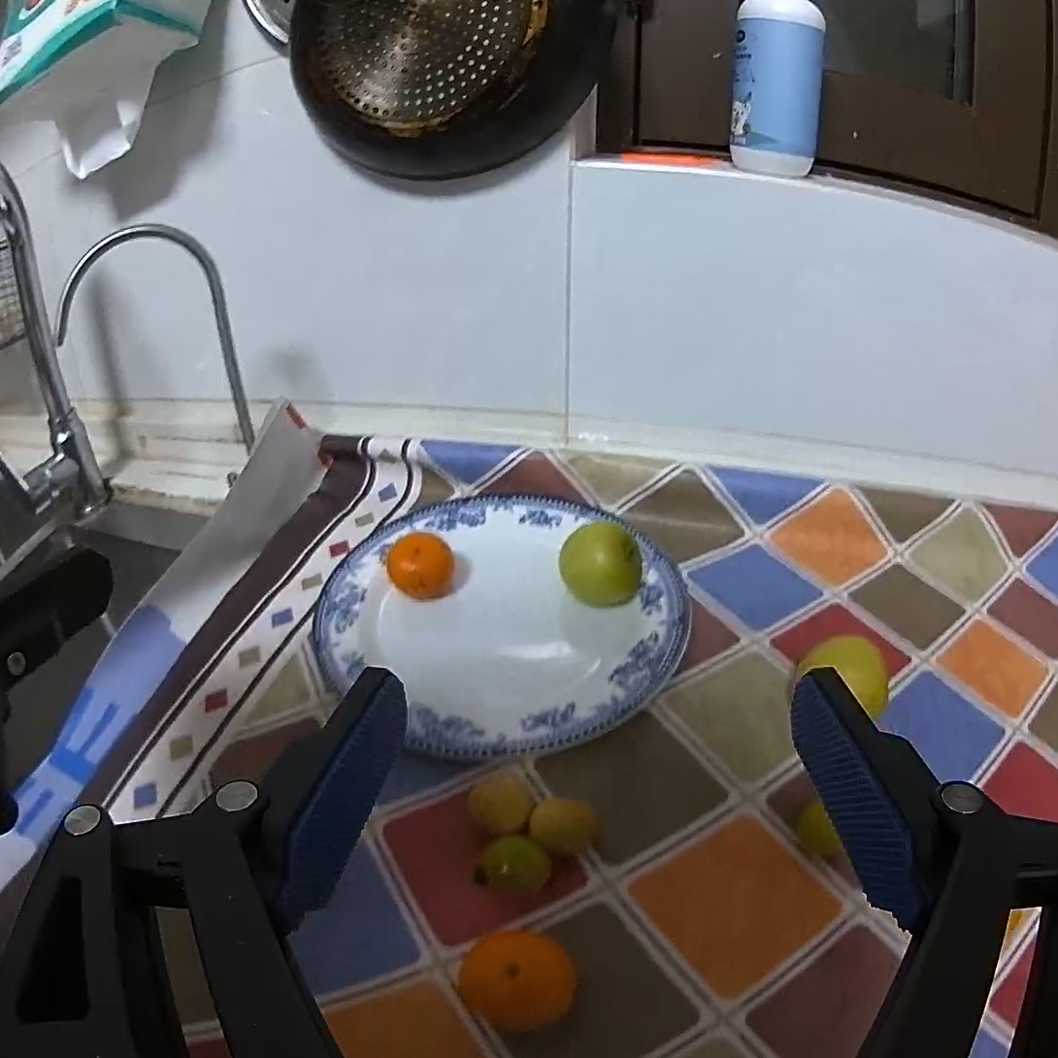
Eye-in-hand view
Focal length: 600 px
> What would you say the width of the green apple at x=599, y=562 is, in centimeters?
About 4.9cm, judging by the image.
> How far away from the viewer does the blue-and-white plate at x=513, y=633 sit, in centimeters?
About 33.5cm.
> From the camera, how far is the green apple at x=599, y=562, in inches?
About 13.2in.
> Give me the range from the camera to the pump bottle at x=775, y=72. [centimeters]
Somewhere near 29.4cm.
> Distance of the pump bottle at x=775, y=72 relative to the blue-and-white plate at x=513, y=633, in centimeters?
~38.5cm
